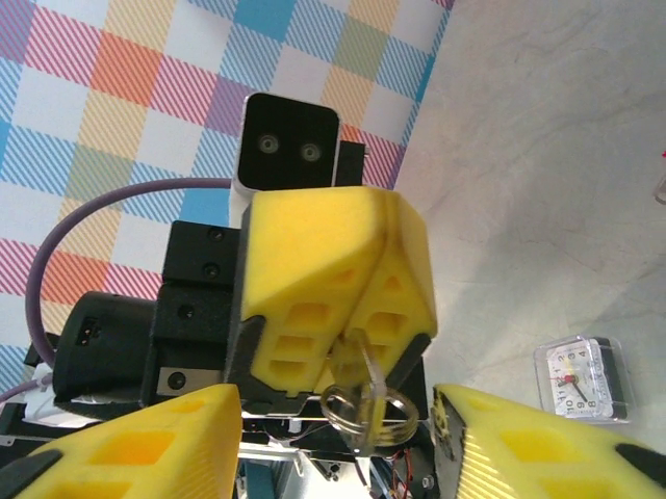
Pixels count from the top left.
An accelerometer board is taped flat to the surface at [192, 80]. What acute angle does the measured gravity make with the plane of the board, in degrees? about 1°
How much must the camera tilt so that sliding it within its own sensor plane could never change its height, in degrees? about 70°
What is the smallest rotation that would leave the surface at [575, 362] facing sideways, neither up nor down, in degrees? about 84°
